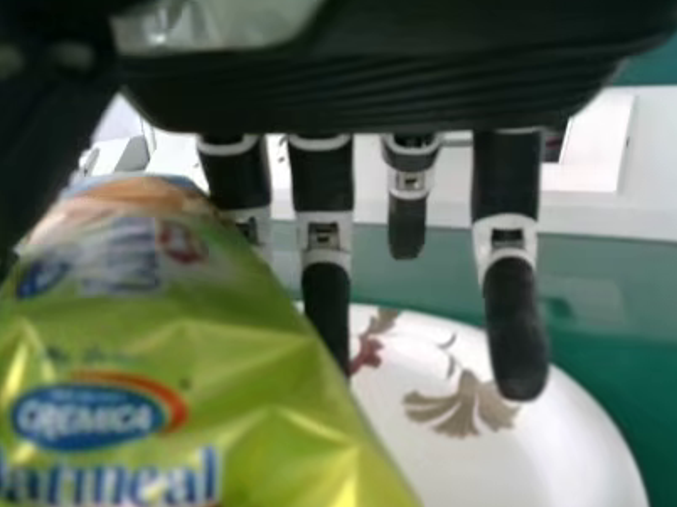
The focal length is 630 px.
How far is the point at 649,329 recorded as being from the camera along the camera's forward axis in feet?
0.87

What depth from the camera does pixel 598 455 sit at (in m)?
0.16

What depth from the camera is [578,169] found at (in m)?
0.43

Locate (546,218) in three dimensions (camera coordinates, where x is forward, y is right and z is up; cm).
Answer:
(43.8, 14.8, 2.6)

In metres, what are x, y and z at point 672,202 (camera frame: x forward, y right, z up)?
(0.381, 0.217, 0.035)

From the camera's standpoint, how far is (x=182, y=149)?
780 mm

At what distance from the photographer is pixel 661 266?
0.34 m

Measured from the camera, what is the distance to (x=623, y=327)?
274 mm

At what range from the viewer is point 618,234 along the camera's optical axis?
406 millimetres

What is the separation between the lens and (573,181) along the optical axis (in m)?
0.43

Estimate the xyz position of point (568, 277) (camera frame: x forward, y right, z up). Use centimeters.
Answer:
(35.3, 13.3, -1.3)

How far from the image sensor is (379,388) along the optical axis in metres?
0.24
